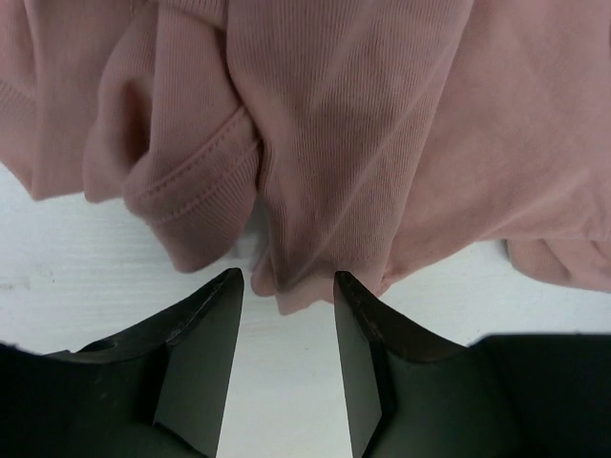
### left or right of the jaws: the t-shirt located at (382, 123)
The t-shirt located at (382, 123)? right.

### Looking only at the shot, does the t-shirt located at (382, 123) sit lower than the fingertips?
No.

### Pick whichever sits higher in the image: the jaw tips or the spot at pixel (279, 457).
The jaw tips are higher in the image.

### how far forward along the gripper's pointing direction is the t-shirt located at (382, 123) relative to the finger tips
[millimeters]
Roughly 11 millimeters.

